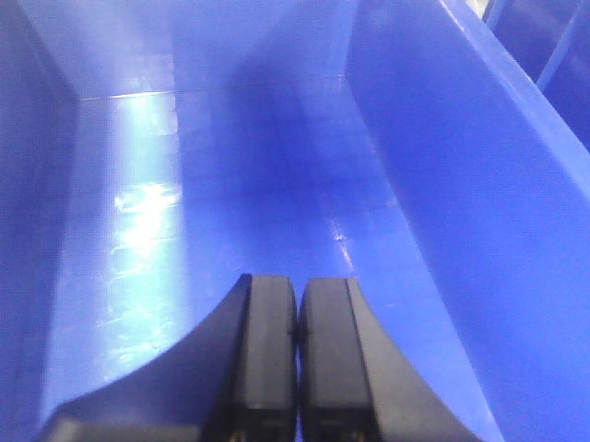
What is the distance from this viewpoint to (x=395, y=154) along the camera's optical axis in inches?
15.67

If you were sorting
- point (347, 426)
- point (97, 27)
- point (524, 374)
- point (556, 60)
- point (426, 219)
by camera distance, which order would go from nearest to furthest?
point (347, 426)
point (524, 374)
point (426, 219)
point (556, 60)
point (97, 27)

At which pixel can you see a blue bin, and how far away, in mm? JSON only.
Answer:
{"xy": [462, 184], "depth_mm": 302}

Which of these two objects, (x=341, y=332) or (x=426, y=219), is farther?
(x=426, y=219)

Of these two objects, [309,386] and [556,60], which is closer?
[309,386]

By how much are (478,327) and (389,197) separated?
0.139 meters

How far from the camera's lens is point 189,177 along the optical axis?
41.7cm

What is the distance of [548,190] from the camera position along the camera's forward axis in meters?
0.229

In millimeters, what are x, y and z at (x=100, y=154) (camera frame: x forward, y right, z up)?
(427, -172, 43)

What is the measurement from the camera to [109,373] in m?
0.308

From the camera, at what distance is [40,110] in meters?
0.402

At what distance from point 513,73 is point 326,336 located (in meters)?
0.231

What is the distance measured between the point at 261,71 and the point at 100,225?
22.3 cm

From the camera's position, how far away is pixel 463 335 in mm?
325

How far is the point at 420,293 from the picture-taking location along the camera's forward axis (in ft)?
1.156

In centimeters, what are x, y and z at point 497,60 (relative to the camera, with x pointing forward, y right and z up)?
(26.7, 12.4, 8.2)

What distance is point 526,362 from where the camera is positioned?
26.3 centimetres

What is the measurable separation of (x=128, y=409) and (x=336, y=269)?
31.0 centimetres
